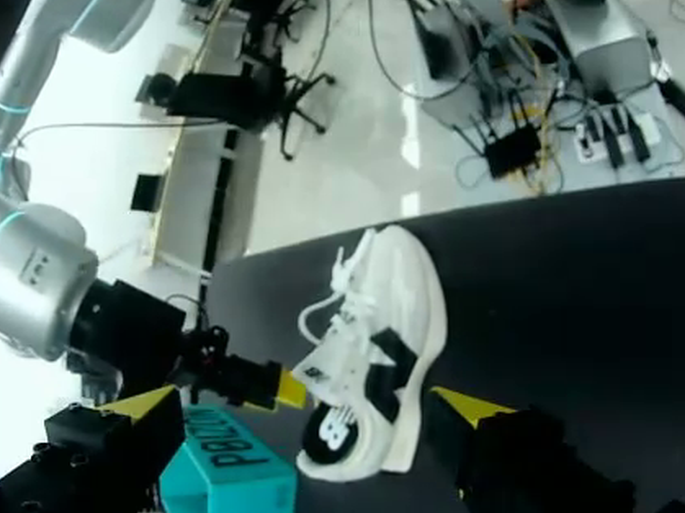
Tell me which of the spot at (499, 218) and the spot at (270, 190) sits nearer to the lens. The spot at (499, 218) is nearer the lens.
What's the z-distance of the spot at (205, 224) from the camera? It's roughly 11 feet from the lens.
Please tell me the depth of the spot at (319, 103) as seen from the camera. 7 feet, roughly.
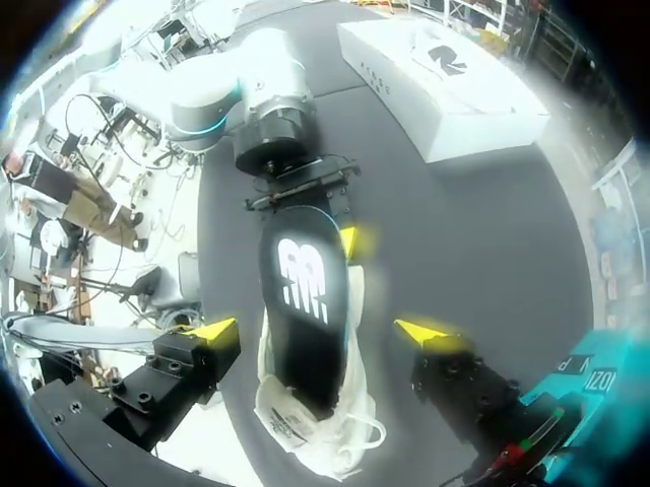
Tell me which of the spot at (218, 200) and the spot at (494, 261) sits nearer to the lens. The spot at (494, 261) is nearer the lens.
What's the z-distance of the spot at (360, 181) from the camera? It's roughly 1 foot from the lens.
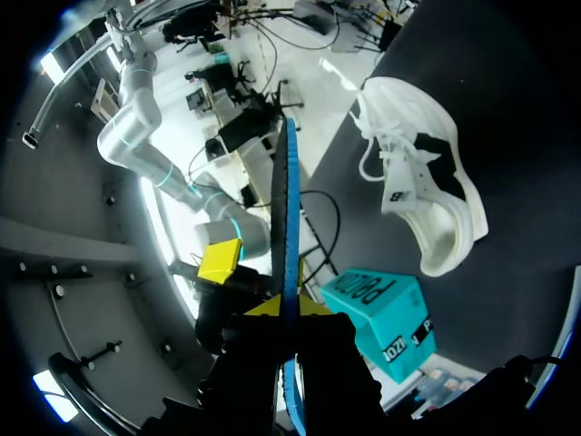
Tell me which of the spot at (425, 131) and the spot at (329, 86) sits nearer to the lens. The spot at (425, 131) is nearer the lens.
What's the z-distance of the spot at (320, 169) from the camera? It's roughly 2 feet from the lens.
